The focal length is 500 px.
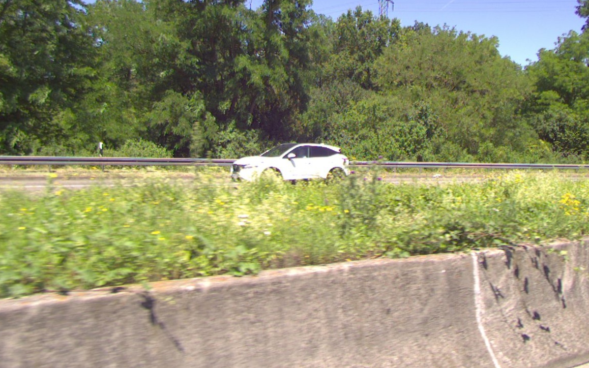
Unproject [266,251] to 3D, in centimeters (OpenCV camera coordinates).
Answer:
(-17, 38, 299)

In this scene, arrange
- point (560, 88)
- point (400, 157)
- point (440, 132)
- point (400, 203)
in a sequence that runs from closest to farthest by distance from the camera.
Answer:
point (400, 203), point (400, 157), point (440, 132), point (560, 88)

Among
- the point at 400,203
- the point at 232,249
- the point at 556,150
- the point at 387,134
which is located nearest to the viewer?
the point at 232,249

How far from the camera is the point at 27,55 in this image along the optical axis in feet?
74.9

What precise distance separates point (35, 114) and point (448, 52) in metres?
31.4

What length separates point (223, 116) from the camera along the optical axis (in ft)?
89.9

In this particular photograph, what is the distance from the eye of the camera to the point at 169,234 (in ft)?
9.79

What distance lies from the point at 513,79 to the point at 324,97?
3114 centimetres

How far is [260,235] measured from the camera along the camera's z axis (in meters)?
3.05

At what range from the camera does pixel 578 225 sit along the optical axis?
14.8 ft

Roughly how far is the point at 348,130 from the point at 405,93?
21.7 ft

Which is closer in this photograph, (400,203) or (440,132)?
(400,203)

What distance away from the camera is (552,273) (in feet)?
13.0

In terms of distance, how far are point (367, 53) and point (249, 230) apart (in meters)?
72.2

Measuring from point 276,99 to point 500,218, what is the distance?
2895cm

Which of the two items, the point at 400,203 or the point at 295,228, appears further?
the point at 400,203

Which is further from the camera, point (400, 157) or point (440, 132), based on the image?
point (440, 132)

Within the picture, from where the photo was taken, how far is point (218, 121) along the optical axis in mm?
27188

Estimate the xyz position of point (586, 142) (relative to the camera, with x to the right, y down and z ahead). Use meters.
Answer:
(26.21, -3.64, 45.01)

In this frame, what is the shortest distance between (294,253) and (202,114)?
80.5ft

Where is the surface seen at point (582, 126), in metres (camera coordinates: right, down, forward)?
(25.78, -4.94, 44.81)

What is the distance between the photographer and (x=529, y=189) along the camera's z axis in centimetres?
542

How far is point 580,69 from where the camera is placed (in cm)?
5141
